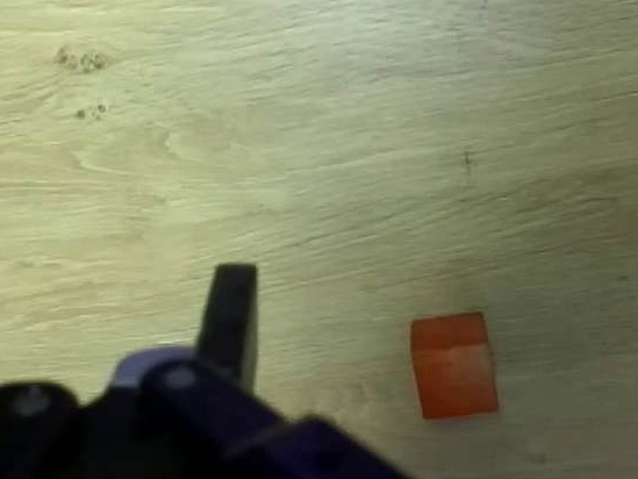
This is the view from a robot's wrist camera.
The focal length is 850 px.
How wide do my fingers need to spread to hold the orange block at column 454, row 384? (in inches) Width-wise, the orange block at column 454, row 384 comes in at 1.5 inches.
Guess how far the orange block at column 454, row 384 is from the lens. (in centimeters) From the lens, the orange block at column 454, row 384 is about 43.0 centimeters away.
